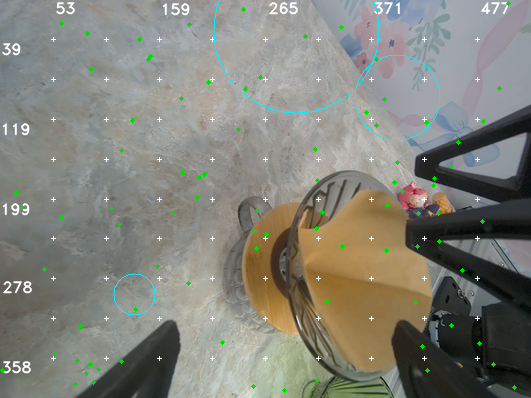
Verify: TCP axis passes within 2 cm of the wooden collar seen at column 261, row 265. no
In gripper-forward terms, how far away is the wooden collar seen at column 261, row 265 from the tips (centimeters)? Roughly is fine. 7 cm
